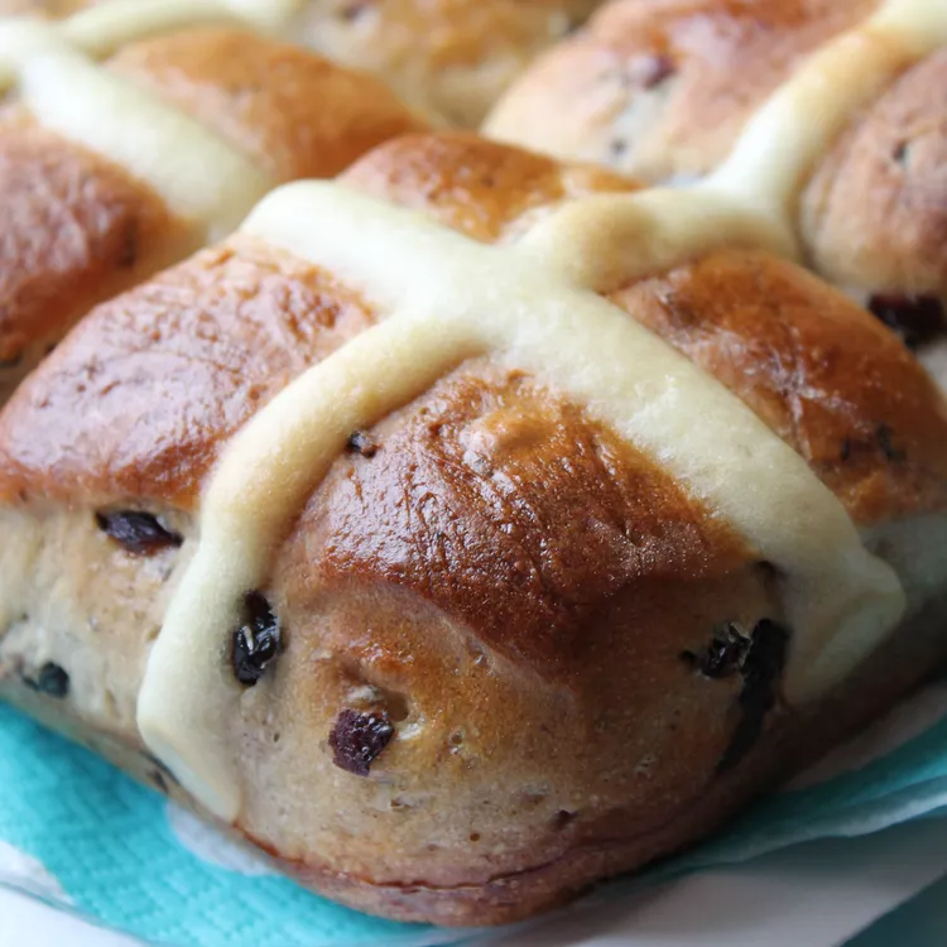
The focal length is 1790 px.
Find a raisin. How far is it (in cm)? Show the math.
Position in the image: (756, 688)
Edge pixels: (725, 772), (775, 623)
Size in pixels = sqrt((775 - 725)**2 + (772 - 623)**2) = 157 px
Real size ~ 1.2 cm
Distance = focal length * real size / size in pixels = 1790 * 1.2 / 157 = 13.7 cm
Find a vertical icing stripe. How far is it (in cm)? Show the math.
Position in the image: (255, 528)
Edge pixels: (153, 751), (407, 316)
Size in pixels = sqrt((407 - 153)**2 + (751 - 316)**2) = 504 px
Real size ~ 3.7 cm
Distance = focal length * real size / size in pixels = 1790 * 3.7 / 504 = 13.1 cm
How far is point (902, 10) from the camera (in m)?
0.172
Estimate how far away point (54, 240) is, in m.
0.163
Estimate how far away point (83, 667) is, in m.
0.142
